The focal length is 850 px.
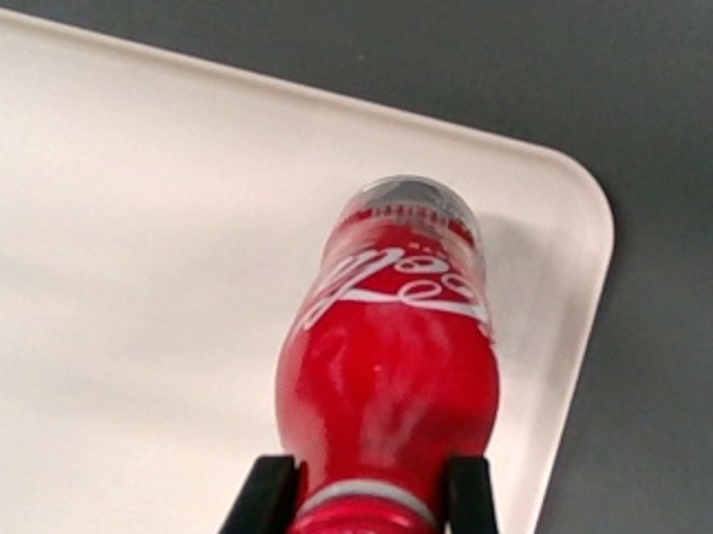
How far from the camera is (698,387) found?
34.4 centimetres

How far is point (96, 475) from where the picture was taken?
0.38 m

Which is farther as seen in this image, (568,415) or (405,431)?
(568,415)

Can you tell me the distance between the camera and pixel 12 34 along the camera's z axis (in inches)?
14.50

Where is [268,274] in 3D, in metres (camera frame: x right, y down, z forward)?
(-0.037, 0.003, 0.362)

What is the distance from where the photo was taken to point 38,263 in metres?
0.38

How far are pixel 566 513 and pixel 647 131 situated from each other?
0.531ft

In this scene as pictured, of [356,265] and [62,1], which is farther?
[62,1]

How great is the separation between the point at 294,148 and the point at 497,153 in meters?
0.08

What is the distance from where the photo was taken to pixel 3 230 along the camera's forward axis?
37.6 cm

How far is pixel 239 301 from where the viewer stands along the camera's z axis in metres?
0.36

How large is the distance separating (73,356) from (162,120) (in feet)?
0.36

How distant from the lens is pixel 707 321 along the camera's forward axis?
34.1cm

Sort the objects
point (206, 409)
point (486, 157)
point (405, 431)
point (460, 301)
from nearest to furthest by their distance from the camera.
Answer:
1. point (405, 431)
2. point (460, 301)
3. point (486, 157)
4. point (206, 409)

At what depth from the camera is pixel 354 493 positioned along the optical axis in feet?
0.44

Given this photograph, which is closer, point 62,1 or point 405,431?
point 405,431

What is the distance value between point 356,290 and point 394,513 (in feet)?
0.22

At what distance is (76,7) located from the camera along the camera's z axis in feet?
1.20

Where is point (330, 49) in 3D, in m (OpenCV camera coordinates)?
(-0.011, -0.091, 0.352)

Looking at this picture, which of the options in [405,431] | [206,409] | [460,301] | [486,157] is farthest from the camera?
[206,409]

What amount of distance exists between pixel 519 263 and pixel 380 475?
21.6 cm

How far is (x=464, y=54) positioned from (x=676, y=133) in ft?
0.30

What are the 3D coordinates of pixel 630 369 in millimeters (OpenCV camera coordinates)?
(113, 42, 347)
